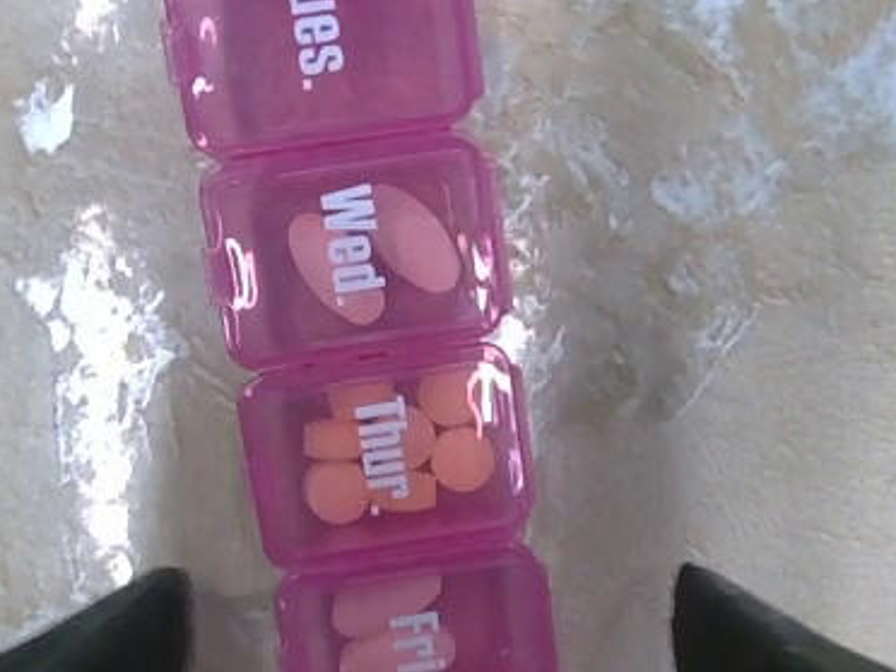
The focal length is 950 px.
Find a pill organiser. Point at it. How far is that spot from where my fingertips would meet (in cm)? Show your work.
Where the fingertips would meet: pixel (426, 588), depth ≈ 14.9 cm
Pill organiser: pixel (360, 244), depth ≈ 13.1 cm
Forward = object depth - fingertip depth = 13.1 - 14.9 = -1.8 cm
Right of the fingertips ≈ -0.9 cm
Down from the fingertips ≈ -5.0 cm
Total distance = √(forward² + right² + down²) = √((-1.8)² + (-0.9)² + (-5.0)²) = 5.4 cm
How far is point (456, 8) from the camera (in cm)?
12.5
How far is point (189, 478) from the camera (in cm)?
15.3
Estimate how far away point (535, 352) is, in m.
0.154
